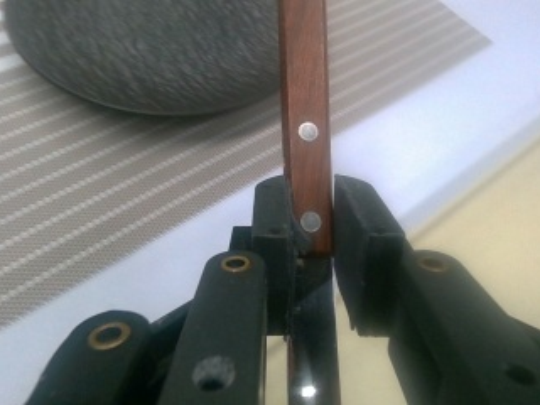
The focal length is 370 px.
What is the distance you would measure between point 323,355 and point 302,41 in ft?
0.292

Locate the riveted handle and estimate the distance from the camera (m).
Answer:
(304, 110), 0.103 m

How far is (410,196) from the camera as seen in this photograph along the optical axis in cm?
22.9

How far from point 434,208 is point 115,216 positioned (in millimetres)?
187

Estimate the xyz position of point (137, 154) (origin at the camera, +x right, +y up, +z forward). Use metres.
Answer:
(-0.078, 0.028, 0.216)

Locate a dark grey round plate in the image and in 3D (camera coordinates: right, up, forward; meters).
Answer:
[144, 51], at (-0.084, 0.101, 0.244)

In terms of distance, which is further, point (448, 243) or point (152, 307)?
point (448, 243)

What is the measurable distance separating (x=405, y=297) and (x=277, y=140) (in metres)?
0.175

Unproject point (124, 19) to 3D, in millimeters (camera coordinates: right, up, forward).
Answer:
(-102, 128, 255)

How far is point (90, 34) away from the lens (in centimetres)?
24.1

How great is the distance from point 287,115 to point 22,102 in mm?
199

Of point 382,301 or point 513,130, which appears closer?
point 382,301

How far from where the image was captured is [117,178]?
0.208 meters

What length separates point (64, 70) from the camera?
21.6cm

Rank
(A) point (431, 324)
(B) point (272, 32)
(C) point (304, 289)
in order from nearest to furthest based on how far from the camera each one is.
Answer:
(A) point (431, 324)
(C) point (304, 289)
(B) point (272, 32)

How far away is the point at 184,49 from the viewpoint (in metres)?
0.251

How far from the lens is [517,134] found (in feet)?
0.876

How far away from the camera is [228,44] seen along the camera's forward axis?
25.6 centimetres

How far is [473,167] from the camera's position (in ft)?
0.808
